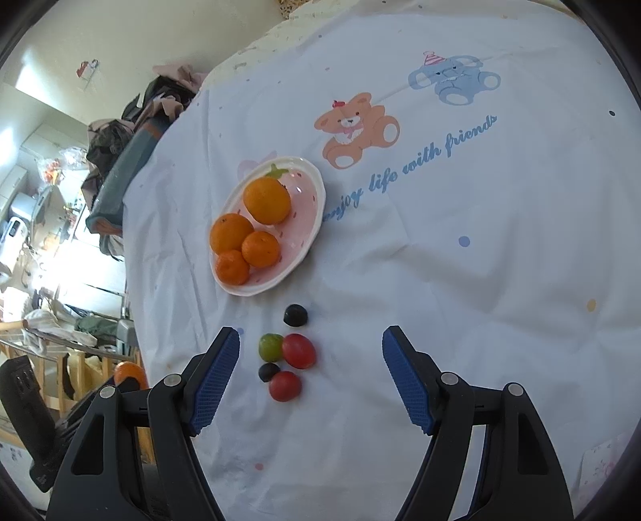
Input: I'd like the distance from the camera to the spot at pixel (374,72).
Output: It's roughly 28.9 cm from the lens.
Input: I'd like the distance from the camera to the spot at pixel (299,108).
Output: It's roughly 35.9 cm from the lens.
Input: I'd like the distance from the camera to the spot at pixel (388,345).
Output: It's roughly 10.6 cm from the lens.
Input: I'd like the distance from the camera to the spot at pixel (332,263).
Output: It's roughly 24.9 cm from the lens.
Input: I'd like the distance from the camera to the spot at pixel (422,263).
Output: It's roughly 19.4 cm from the lens.
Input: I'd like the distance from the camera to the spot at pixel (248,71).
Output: It's roughly 56.1 cm from the lens.
